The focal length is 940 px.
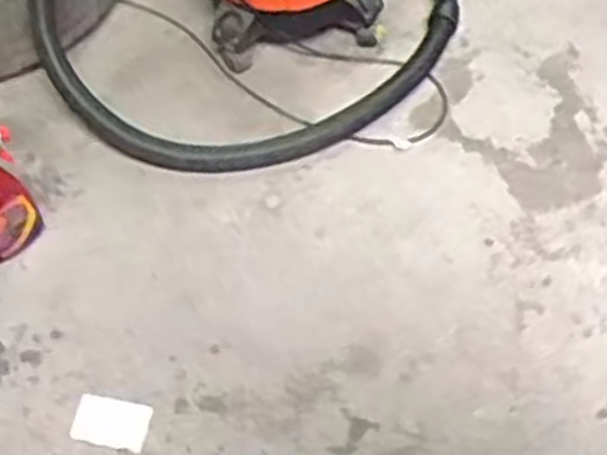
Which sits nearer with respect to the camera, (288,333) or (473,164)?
(288,333)

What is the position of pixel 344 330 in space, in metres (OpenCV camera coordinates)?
(0.057, 0.145, 1.308)

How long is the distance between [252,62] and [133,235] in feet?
1.24

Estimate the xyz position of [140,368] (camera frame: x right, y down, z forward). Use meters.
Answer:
(-0.219, 0.189, 1.259)

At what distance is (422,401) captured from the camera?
124.4 cm

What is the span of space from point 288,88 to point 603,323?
61.8 cm

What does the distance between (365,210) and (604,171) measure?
0.39m

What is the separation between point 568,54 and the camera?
5.276 ft

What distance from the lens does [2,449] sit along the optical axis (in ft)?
3.92

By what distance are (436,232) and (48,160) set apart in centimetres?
59.7

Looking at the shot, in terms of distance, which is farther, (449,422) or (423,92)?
(423,92)

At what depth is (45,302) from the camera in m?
1.30

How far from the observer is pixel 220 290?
52.42 inches

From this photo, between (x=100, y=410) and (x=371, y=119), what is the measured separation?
624 millimetres

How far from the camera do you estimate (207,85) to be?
1.52 m

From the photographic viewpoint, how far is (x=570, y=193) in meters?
1.46

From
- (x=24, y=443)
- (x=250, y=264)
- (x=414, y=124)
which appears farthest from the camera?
(x=414, y=124)

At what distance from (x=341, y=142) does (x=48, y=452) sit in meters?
0.64

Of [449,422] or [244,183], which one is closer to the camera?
[449,422]

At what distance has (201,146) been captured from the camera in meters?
1.44

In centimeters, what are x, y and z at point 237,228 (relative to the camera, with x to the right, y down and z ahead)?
(-9.8, 0.1, 138.7)

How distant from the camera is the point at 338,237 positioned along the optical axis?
139.8 centimetres

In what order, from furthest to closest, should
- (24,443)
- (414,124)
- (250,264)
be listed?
(414,124) → (250,264) → (24,443)
